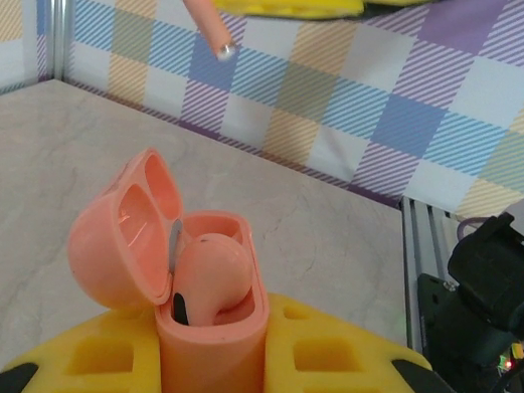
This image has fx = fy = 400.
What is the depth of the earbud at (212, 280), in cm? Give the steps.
True size ≈ 1.5 cm
Endpoints: (173, 280), (251, 280)
Size in the image = 251 - 173 = 78 px
Depth = focal length × true size / size in the image = 400 × 1.5 / 78 = 7.7 cm
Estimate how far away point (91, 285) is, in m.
0.06
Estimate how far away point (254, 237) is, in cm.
50.6
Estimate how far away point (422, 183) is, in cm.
67.2
